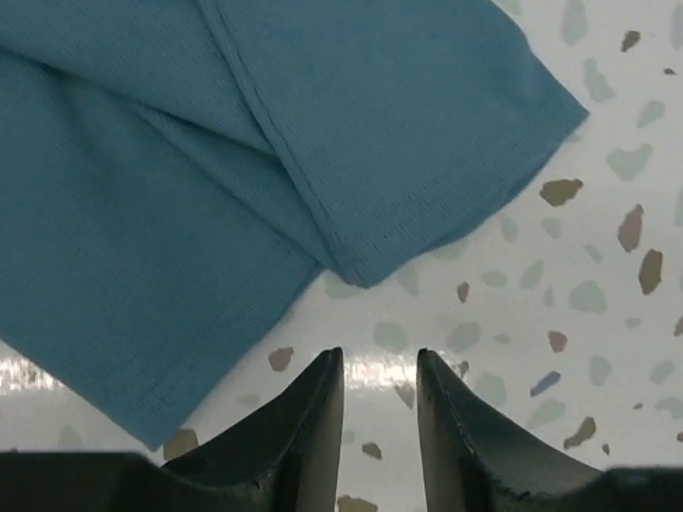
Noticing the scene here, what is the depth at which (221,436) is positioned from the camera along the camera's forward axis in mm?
87

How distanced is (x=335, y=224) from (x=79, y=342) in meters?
0.097

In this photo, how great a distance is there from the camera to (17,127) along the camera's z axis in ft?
0.601

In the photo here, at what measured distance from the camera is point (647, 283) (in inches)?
9.48

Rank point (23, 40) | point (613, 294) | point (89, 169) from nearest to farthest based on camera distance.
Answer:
1. point (23, 40)
2. point (89, 169)
3. point (613, 294)

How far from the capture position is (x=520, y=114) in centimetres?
20.6

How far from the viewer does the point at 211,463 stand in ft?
0.238

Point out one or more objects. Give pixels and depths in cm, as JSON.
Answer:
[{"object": "teal cloth", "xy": [135, 135], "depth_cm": 19.2}]

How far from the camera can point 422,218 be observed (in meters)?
0.193

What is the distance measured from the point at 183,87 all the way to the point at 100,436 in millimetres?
129

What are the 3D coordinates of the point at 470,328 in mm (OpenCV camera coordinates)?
(54, 30, 228)

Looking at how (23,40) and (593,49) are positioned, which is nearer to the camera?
(23,40)

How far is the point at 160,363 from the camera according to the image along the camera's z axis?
0.644 ft

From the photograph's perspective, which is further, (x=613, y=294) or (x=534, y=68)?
(x=613, y=294)

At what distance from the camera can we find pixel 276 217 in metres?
0.196

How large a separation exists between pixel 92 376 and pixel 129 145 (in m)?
0.080

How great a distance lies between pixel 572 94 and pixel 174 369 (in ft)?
0.616

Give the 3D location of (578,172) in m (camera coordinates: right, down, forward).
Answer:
(0.100, -0.035, 0.228)
